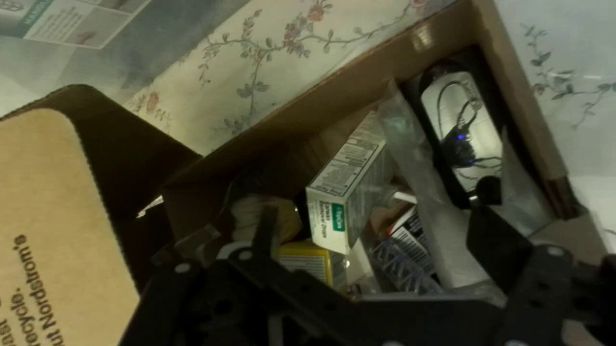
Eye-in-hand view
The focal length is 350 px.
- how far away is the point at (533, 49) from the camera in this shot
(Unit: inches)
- Approximately 9.1 inches.
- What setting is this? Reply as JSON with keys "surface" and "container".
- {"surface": "covered tabletop", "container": "open cardboard box"}
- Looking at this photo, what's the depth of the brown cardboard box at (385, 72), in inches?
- Roughly 8.9 inches.
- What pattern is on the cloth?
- The cloth has a floral pattern with leafy vines.
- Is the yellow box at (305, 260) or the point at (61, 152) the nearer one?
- The point at (61, 152), I think.
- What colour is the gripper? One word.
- Black
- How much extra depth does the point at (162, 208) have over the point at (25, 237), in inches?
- Just about 9.1 inches.
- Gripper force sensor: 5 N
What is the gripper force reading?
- 5 N
